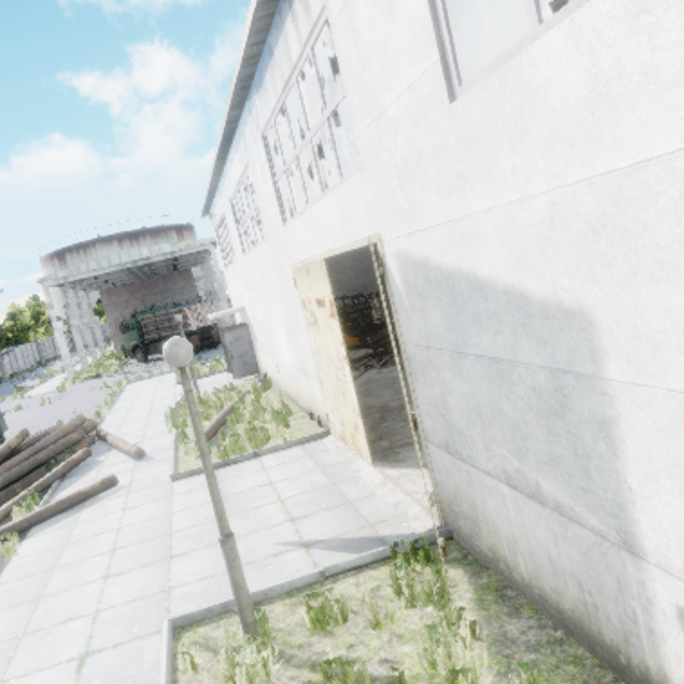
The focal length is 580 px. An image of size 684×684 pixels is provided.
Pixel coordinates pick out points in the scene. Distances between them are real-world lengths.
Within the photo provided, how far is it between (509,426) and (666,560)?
1730 mm

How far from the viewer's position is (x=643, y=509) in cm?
423

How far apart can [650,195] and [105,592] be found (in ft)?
27.0

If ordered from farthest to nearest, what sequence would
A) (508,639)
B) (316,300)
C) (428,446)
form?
(316,300) → (428,446) → (508,639)

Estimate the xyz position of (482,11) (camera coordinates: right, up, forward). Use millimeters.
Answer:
(3085, 7481, 13452)

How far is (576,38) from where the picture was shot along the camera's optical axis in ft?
11.9

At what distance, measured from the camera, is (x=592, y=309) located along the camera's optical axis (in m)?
4.15

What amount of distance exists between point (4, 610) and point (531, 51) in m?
9.57

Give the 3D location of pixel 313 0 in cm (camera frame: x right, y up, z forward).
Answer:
(-42, 447, 750)

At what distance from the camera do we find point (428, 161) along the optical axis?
18.8 ft

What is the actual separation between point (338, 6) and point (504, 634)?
700 centimetres

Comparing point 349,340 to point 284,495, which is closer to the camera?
point 284,495

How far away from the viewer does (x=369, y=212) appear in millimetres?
7593

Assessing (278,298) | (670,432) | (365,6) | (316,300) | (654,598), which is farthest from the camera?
(278,298)

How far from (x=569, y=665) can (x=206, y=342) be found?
124 ft

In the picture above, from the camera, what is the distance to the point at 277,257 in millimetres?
14409

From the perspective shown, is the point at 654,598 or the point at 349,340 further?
the point at 349,340

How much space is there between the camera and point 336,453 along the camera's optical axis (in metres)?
12.2

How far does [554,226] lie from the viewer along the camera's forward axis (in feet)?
14.0

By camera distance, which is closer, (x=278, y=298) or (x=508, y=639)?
(x=508, y=639)

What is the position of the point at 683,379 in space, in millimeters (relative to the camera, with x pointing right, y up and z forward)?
(1929, -213, 3609)

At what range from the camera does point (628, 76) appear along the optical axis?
11.1 ft

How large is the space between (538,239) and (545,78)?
3.62ft
